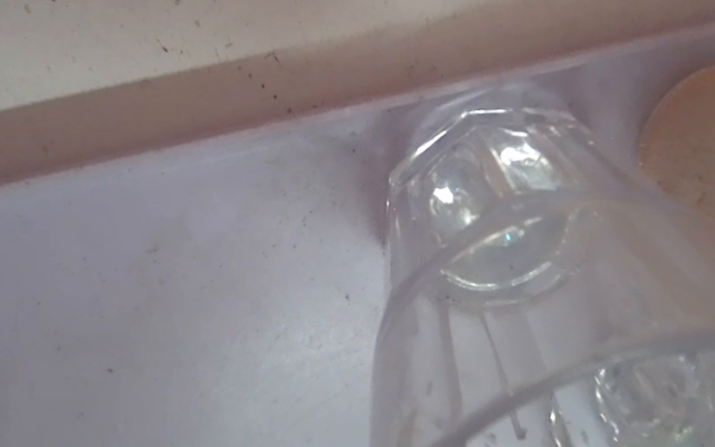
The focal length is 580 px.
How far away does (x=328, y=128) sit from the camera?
0.15 m

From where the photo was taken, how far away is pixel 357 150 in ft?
0.51

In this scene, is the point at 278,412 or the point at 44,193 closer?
the point at 44,193

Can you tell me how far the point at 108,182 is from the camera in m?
0.15

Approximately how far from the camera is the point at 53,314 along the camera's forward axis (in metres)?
0.16

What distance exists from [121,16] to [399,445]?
10.8 cm

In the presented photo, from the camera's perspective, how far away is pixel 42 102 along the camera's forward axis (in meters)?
0.14

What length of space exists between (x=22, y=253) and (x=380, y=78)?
0.10 m

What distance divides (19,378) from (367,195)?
0.11 m

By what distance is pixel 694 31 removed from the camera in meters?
0.15

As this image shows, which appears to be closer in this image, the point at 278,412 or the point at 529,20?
the point at 529,20

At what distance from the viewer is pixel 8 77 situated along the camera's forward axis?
13.6 centimetres

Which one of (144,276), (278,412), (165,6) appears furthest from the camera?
(278,412)

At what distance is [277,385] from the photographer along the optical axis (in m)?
0.18

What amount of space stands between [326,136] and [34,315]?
9.0cm

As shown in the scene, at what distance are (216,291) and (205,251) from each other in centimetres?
1.2

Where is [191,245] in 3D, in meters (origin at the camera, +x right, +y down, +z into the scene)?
(-0.044, 0.005, 0.158)

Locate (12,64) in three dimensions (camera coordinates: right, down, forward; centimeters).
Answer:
(-8.0, -3.5, 13.5)

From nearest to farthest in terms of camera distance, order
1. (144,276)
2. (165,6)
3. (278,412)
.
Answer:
(165,6)
(144,276)
(278,412)

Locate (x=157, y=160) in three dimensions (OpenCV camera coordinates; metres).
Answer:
(-0.050, -0.015, 0.146)

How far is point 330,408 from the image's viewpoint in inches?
7.45

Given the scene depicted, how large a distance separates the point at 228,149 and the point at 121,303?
0.05 m
